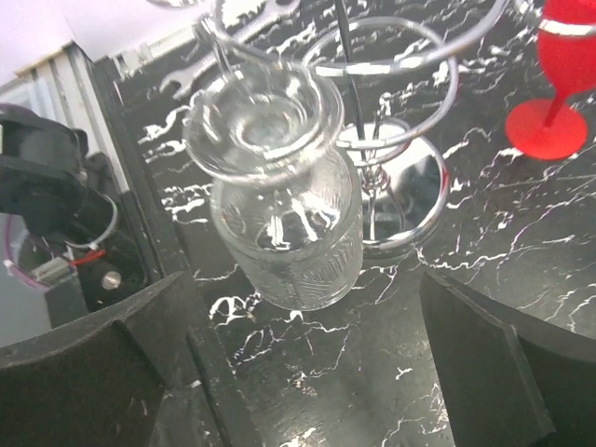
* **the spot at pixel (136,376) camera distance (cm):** 10.0
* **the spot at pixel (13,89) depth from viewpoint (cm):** 60.3
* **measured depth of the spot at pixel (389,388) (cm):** 33.2
